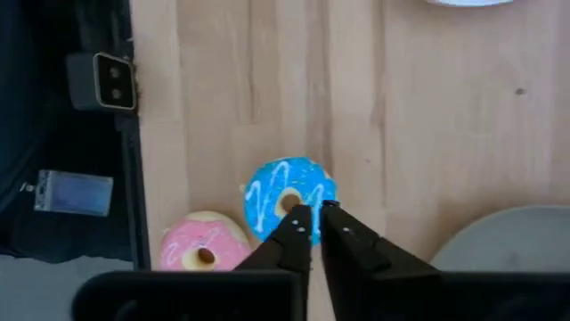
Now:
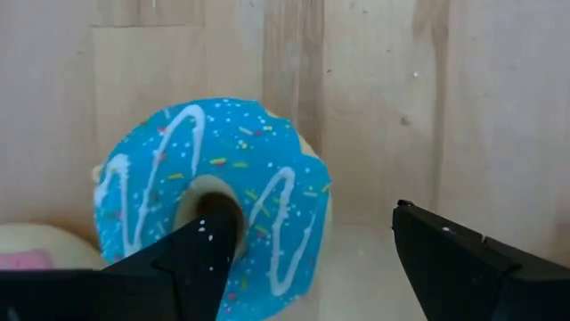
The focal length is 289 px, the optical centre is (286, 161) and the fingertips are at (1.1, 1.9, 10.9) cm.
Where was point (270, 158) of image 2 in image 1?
[313, 180]
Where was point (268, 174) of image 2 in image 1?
[313, 186]
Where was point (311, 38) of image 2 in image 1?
[326, 127]
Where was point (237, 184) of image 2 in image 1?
[301, 190]
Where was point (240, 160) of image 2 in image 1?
[302, 181]
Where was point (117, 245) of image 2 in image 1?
[255, 215]
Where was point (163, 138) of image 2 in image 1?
[273, 174]
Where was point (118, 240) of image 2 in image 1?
[256, 213]
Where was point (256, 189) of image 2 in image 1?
[309, 192]
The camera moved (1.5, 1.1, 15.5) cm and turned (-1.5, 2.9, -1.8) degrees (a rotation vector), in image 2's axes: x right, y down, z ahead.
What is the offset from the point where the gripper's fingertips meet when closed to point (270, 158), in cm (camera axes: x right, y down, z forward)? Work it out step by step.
Match in image 1: (313, 180)
Lens distortion: small
Without the rotation = (313, 180) rotated by (1.5, -2.9, 1.8) degrees = (298, 173)
Shift in x = 298 − 270 = 28 px
Pixels from centre = 298 − 286 = 12 px
Depth = (focal length × move right − pixels from centre × move ahead) ÷ shift = (289 × 1.5 − 12 × 15.5) ÷ 28 = (433.5 − 186) ÷ 28 = 247.5 ÷ 28 = 8.8 cm
Right of the camera = (x − centre x) × depth ÷ focal length = (270 − 286) × 8.8 ÷ 289 = -0.5 cm
Down from the camera = (y − centre y) × depth ÷ focal length = (158 − 161) × 8.8 ÷ 289 = -0.1 cm
From the fingertips = (right, down, depth) − fingertips = (-0.5, -0.1, 8.8) − (1.1, 1.9, 10.9) = (-1.6, -2.0, -2.1) cm
If I closed now, would that point be between the fingertips? no
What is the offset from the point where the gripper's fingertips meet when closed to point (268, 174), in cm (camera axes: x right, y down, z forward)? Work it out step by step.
Match in image 1: (313, 186)
Lens distortion: small
Without the rotation = (313, 186) rotated by (1.5, -2.9, 1.8) degrees = (298, 179)
Shift in x = 298 − 268 = 30 px
Pixels from centre = 298 − 286 = 12 px
Depth = (focal length × move right − pixels from centre × move ahead) ÷ shift = (289 × 1.5 − 12 × 15.5) ÷ 30 = (433.5 − 186) ÷ 30 = 247.5 ÷ 30 = 8.2 cm
Right of the camera = (x − centre x) × depth ÷ focal length = (268 − 286) × 8.2 ÷ 289 = -0.5 cm
Down from the camera = (y − centre y) × depth ÷ focal length = (174 − 161) × 8.2 ÷ 289 = 0.4 cm
From the fingertips = (right, down, depth) − fingertips = (-0.5, 0.4, 8.2) − (1.1, 1.9, 10.9) = (-1.6, -1.5, -2.7) cm
If I closed now, would that point be between the fingertips? no
